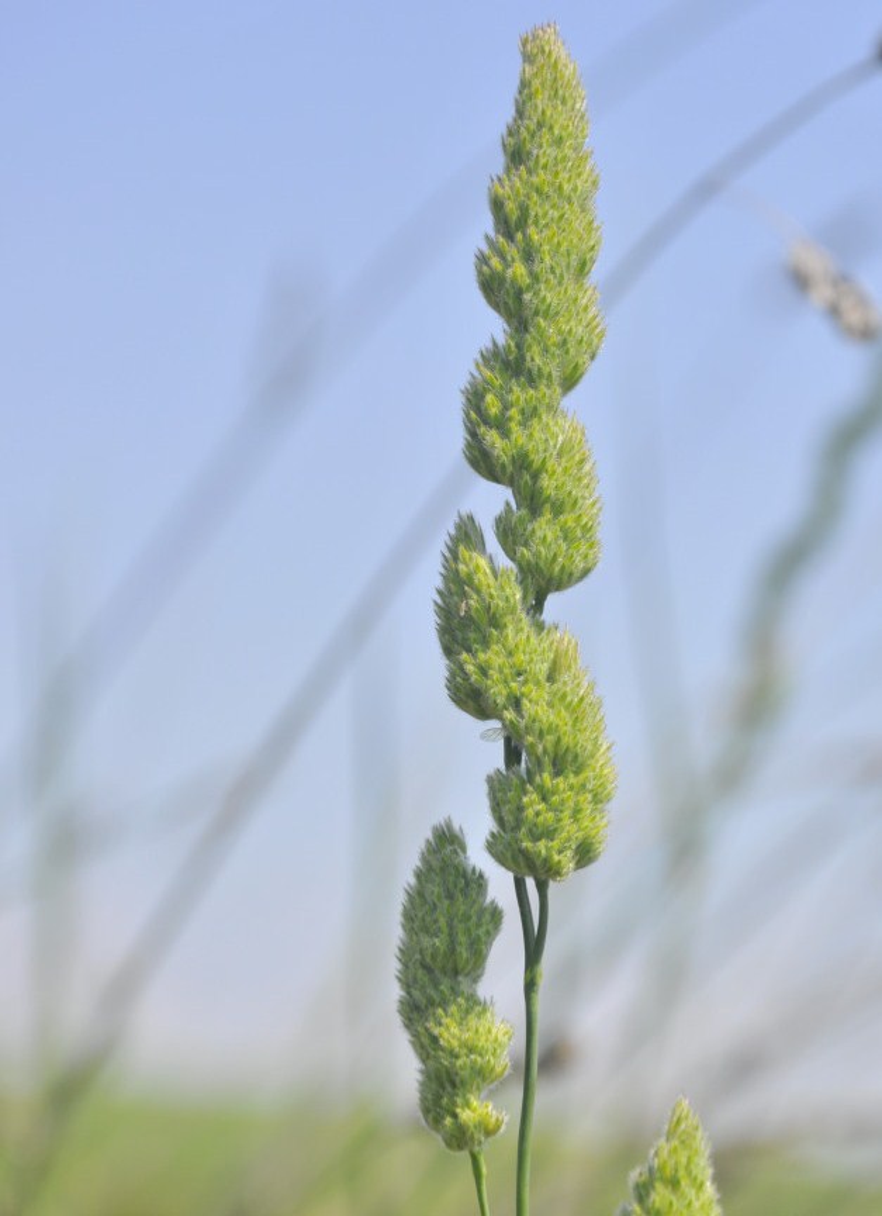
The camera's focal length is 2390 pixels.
I need to know which is larger in reality, the bristly floret located at (x=452, y=991) or the pale green florets located at (x=542, y=483).
pale green florets
Check whether the width of the pale green florets located at (x=542, y=483) is under 0.03 metres. (yes/no)
Yes.
